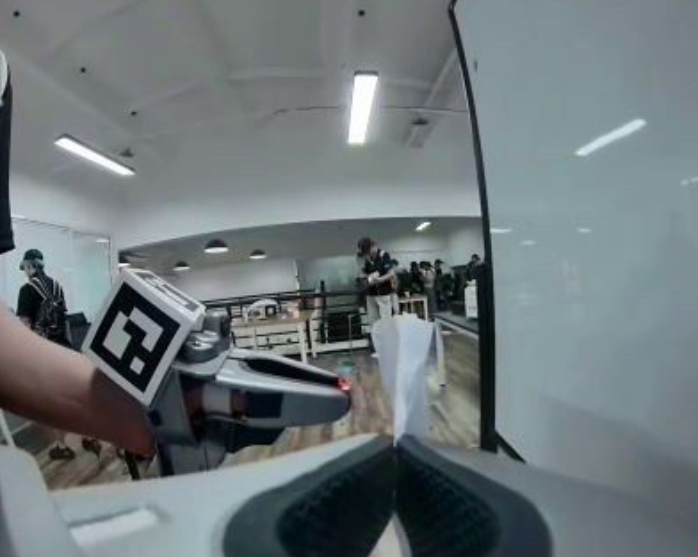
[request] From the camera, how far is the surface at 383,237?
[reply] It's 504 cm away.
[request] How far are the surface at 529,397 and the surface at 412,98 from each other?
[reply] I'd say 405 cm.
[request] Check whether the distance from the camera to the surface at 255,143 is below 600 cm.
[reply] Yes.
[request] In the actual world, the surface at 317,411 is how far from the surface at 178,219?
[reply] About 534 cm, straight-line.
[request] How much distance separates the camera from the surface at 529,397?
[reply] It's roughly 30 cm from the lens.
